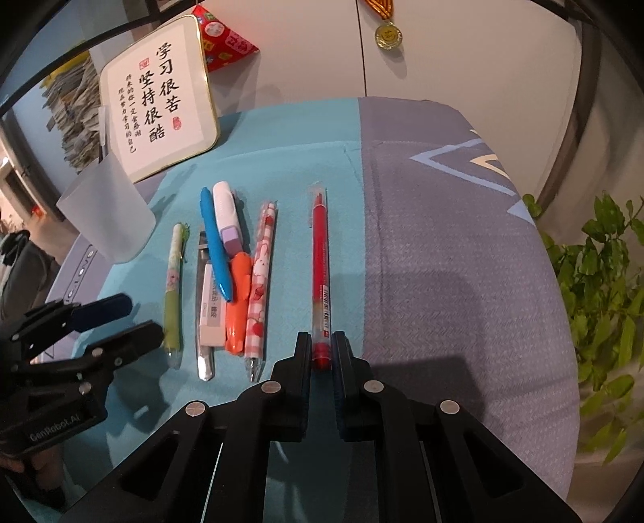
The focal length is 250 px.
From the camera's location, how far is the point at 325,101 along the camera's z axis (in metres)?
0.329

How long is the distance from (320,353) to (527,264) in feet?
0.514

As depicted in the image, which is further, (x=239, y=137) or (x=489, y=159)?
(x=239, y=137)

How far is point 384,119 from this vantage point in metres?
0.266

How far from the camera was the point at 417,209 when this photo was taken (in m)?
0.172

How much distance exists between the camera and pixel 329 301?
14.0cm

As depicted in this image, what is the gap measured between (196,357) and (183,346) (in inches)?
0.55

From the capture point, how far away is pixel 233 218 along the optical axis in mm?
163

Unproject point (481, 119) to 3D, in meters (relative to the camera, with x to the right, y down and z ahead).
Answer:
(0.377, -0.364, 0.402)

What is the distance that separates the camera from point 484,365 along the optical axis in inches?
4.18

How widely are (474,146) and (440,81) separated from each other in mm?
323

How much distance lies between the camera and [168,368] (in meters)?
0.129

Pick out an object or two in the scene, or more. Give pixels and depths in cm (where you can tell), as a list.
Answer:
- red pen [322, 258]: 15.4 cm
- framed calligraphy sign [161, 95]: 22.5 cm
- potted plant [603, 272]
- medal [387, 33]
- pink patterned pen [260, 281]: 14.7 cm

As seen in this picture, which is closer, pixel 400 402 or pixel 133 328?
pixel 400 402

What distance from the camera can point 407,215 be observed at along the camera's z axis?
0.170 meters

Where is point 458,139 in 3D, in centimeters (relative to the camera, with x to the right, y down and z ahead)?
(16.2, -15.8, 22.5)

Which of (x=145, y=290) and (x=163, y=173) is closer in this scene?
(x=145, y=290)

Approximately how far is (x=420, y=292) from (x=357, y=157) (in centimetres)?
15.1
